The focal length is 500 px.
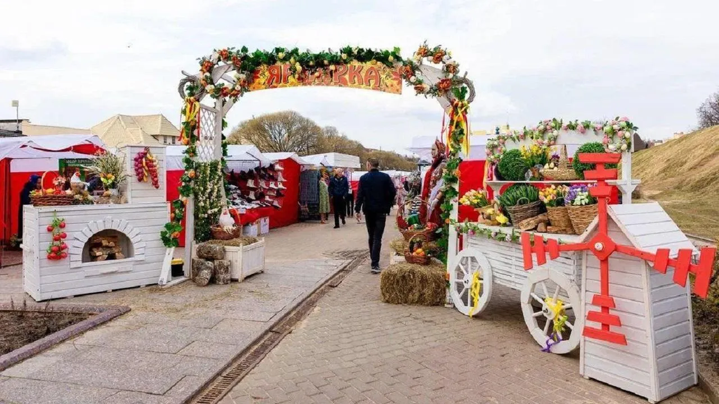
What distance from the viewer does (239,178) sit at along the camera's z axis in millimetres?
13797

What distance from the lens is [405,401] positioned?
3.54 m

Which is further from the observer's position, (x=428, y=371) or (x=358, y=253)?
(x=358, y=253)

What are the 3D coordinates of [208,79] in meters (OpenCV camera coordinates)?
(-2.23, -1.80, 7.33)

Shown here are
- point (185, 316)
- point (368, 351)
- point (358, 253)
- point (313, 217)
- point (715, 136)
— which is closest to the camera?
point (368, 351)

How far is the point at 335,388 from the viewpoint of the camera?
3742 millimetres

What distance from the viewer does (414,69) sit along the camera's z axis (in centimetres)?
651

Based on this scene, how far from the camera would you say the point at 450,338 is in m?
4.93

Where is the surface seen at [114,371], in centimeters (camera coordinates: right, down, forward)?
(-196, 135, 397)

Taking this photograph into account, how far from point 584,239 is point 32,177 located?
11.0 metres

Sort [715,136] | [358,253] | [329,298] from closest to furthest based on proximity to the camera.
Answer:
[329,298] < [358,253] < [715,136]

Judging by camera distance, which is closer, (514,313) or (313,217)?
(514,313)

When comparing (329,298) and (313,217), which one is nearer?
(329,298)

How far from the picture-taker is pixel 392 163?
224 feet

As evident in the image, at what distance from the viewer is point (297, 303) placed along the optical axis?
6.25 metres

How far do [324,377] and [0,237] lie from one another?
9354mm

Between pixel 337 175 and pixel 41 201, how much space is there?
32.7 feet

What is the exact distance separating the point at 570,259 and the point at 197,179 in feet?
17.8

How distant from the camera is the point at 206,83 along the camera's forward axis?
7.33 meters

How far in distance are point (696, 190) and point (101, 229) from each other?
2707cm

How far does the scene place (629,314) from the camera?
370cm

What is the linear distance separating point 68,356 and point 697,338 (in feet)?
18.8

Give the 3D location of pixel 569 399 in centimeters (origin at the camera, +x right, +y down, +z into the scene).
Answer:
(152, 143, 358)
